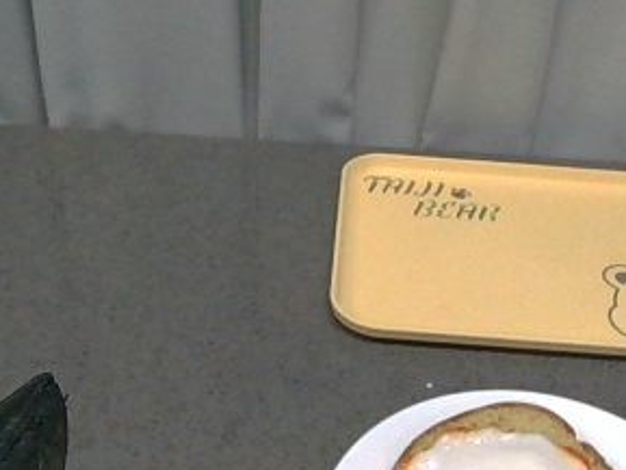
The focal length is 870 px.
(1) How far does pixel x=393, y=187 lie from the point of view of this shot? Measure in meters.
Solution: 0.702 m, roughly.
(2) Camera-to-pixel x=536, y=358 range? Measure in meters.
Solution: Depth: 0.533 m.
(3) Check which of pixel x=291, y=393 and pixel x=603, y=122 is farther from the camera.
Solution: I think pixel x=603, y=122.
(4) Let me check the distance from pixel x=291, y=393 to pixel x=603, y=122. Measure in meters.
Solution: It comes to 0.405 m.
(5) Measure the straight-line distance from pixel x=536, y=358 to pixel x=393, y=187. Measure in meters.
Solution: Straight line: 0.218 m.
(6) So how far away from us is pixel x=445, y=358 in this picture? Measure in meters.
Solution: Its depth is about 0.529 m.
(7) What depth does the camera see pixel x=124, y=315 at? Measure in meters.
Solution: 0.555 m from the camera.
